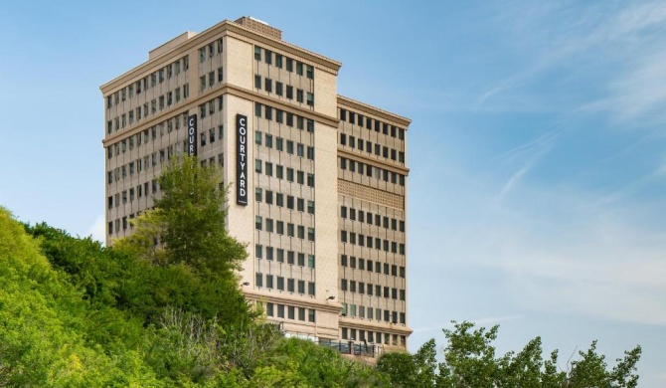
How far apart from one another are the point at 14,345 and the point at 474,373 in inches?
1230

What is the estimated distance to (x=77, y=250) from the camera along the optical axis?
5775 cm

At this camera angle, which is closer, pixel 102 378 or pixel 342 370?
pixel 102 378

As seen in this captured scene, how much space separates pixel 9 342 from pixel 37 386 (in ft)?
5.58

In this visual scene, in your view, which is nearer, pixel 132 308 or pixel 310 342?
pixel 132 308

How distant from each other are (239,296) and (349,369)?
13325 mm

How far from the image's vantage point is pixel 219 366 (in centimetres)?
5084

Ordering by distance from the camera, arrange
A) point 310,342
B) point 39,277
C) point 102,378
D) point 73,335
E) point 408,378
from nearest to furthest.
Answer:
1. point 102,378
2. point 73,335
3. point 39,277
4. point 408,378
5. point 310,342

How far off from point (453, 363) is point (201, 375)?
17.2 meters

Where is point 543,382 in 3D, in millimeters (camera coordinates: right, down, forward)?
(11641, 10430, 62594)

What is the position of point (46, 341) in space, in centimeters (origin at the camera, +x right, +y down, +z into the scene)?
(-901, 464, 3550)

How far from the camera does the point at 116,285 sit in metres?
58.1

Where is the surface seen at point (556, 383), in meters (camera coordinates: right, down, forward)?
(12.34, 10.47, 62.50)

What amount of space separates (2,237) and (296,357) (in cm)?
1578

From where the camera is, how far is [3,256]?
166ft

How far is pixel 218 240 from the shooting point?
7975cm

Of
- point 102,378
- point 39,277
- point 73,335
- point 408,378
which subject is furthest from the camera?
point 408,378

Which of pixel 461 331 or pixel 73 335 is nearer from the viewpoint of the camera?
pixel 73 335

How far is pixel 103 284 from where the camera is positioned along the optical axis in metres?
57.3

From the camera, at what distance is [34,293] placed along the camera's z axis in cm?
4662

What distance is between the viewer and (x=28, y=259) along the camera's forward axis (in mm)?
53500

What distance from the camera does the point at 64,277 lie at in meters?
54.8

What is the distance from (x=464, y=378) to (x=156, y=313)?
1666 centimetres
